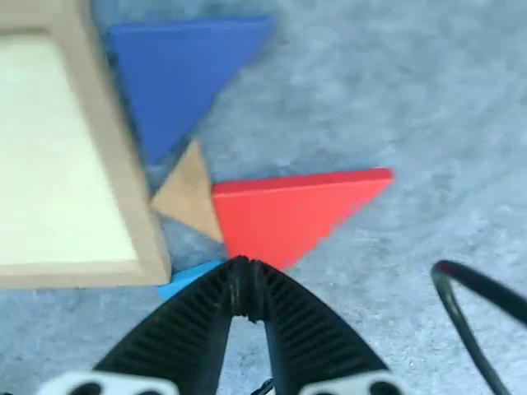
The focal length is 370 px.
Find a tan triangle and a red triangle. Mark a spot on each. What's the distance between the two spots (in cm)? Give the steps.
Tan triangle: pixel (188, 197), depth ≈ 14.0 cm
Red triangle: pixel (289, 211), depth ≈ 14.5 cm
Offset across the image ≈ 3.8 cm
Depth offset = 14.5 − 14.0 = 0.5 cm
Total distance = √(offset across the image² + depth offset²) = √(3.8² + 0.5²) = 3.8 cm
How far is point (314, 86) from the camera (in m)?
0.124
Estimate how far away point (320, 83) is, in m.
0.123
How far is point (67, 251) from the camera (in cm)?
16.4
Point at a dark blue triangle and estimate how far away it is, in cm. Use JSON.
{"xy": [177, 74], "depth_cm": 11.2}
